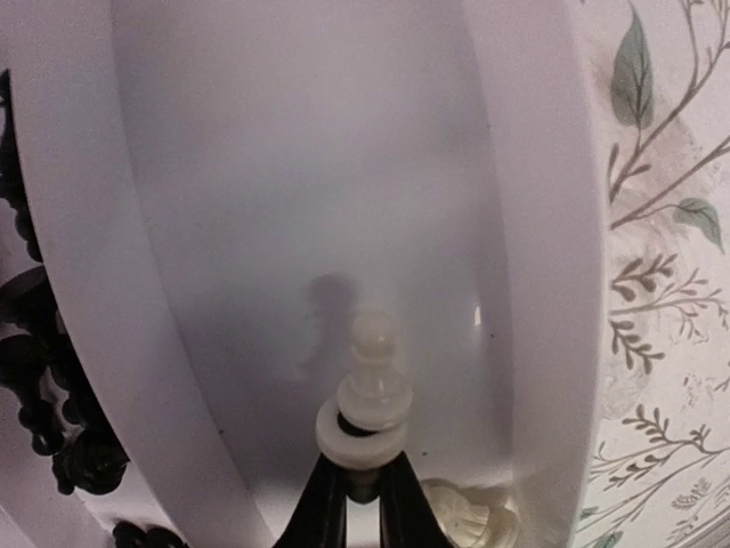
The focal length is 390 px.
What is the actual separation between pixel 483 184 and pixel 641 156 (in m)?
0.043

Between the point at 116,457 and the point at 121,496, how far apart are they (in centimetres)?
3.7

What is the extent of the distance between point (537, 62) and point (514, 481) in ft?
0.362

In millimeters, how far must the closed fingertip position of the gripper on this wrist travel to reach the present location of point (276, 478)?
25

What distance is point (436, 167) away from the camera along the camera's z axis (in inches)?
2.91

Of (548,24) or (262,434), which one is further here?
(262,434)

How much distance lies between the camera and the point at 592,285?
80mm

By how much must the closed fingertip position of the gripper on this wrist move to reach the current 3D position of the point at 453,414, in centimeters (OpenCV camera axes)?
(2.2, -1.6, -0.4)

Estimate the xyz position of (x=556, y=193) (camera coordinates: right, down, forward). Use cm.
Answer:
(4.2, -1.6, 7.6)

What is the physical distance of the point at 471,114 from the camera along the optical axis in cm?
7.1

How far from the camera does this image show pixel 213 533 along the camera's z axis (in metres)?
0.076

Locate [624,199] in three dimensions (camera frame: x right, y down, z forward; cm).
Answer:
(6.2, -1.6, 7.6)

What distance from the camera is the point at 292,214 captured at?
0.251 ft

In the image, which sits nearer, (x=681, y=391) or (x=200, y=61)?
(x=200, y=61)

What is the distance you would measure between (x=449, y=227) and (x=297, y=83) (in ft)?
0.138

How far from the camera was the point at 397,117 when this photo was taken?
0.234 ft

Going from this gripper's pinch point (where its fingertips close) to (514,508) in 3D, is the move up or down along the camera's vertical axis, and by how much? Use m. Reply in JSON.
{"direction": "down", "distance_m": 0.022}

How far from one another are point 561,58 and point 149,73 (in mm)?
89

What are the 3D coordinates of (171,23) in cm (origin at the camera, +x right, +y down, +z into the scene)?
(-4.1, -5.2, 6.5)

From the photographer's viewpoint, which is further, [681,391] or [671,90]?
[681,391]

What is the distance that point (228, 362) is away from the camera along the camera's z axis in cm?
8.6

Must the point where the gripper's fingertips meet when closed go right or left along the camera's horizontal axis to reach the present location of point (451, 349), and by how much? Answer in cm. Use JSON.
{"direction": "right", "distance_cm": 2.0}

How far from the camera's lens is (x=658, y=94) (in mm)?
69

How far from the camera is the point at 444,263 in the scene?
7.9cm

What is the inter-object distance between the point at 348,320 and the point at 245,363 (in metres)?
0.027
